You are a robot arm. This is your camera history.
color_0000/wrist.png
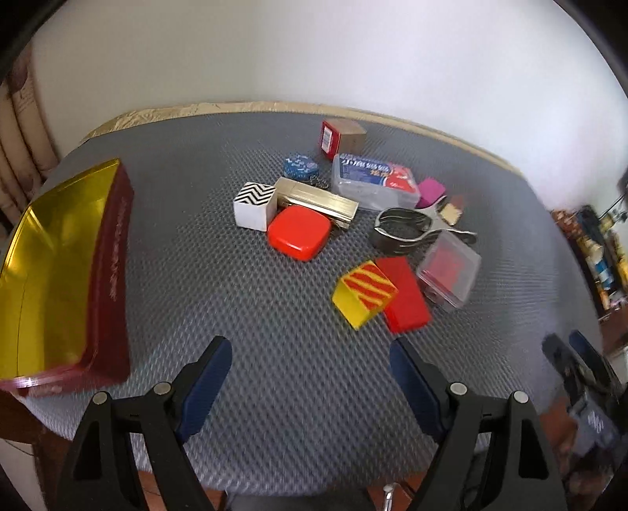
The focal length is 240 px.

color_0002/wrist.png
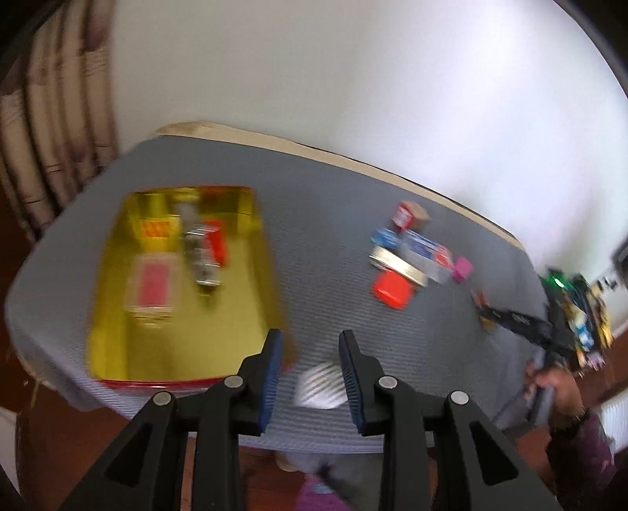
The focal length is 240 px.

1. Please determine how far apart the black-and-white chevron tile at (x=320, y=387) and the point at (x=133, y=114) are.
about 819mm
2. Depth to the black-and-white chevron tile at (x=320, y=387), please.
about 213mm
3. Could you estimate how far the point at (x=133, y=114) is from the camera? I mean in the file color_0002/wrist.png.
about 453mm
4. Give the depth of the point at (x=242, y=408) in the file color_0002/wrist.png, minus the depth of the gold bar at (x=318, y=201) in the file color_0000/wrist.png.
-149mm
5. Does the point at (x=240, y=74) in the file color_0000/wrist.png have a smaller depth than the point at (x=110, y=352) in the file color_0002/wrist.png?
nope
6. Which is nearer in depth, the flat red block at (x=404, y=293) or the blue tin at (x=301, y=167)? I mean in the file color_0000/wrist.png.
the flat red block
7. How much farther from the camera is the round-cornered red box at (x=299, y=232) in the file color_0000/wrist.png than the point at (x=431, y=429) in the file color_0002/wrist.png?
135mm
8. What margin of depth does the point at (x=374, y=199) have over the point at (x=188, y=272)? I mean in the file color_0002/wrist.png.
about 194mm
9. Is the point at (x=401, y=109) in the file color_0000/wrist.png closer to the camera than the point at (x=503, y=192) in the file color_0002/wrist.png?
yep
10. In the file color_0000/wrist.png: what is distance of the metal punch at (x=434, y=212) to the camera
about 229mm
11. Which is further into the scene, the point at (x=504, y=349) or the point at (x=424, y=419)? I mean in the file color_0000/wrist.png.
the point at (x=504, y=349)
